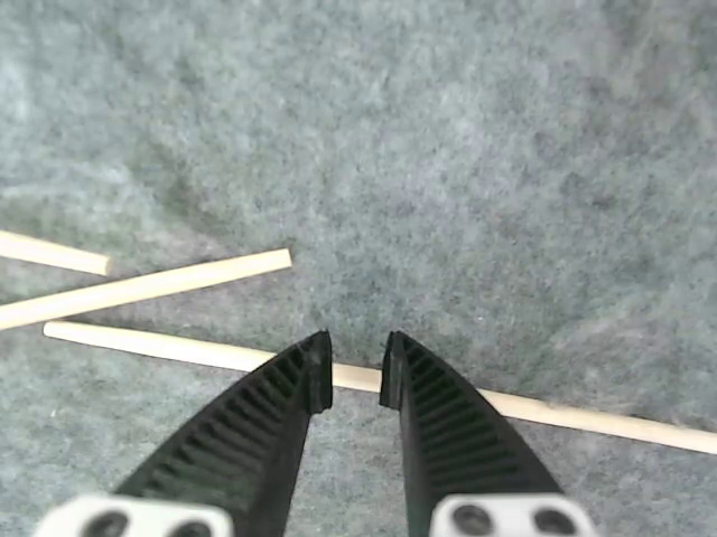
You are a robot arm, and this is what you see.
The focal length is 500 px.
1. In terms of depth, which comes first from the camera: pixel (257, 490) or the shorter stick @ (147, 289)?
The nearer one is pixel (257, 490).
2. Need depth of the long chopstick @ (169, 350) from the camera. In cm, please.
Approximately 12.9 cm.
3. Tell me how far into the scene pixel (376, 490) sits, measured from the camera. In cm, please.
It's roughly 14.6 cm from the lens.
4. How much distance lies between the shorter stick @ (147, 289) and the long chopstick @ (169, 350), point to point, in cm?
Approximately 1.7 cm.
5. What's the z-distance of pixel (524, 77) from the camera, in cm?
The camera is 12.0 cm from pixel (524, 77).
6. Which is the more distant of pixel (533, 57) and pixel (136, 451)?
Pixel (136, 451) is further away.
